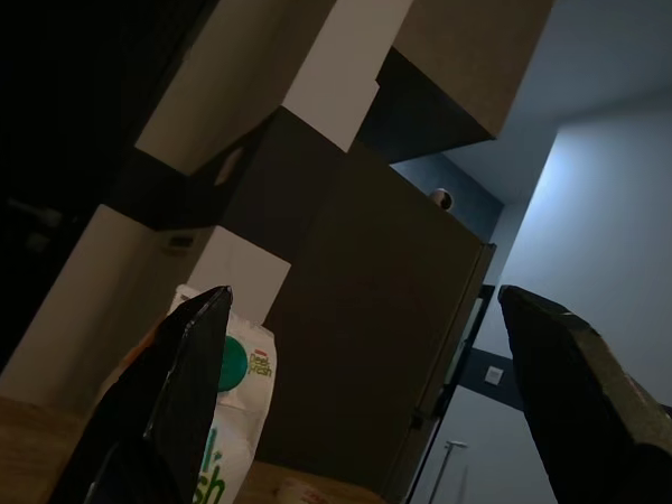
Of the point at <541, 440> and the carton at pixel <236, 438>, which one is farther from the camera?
In terms of distance to the camera, between the carton at pixel <236, 438> and the point at <541, 440> the larger belongs to the carton at pixel <236, 438>.

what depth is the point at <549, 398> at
From the look of it, the point at <549, 398> is 8.0 cm from the camera.

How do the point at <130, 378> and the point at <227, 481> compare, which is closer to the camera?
Between the point at <130, 378> and the point at <227, 481>, the one more in the foreground is the point at <130, 378>.

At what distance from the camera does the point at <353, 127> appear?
The point at <353, 127> appears at a camera distance of 88.6 cm.

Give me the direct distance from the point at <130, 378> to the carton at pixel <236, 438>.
A straight line from the point at <130, 378> to the carton at pixel <236, 438> would be 16.6 cm long.

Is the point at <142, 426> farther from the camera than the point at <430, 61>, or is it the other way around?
Depth comparison of the point at <142, 426> and the point at <430, 61>: the farther is the point at <430, 61>.

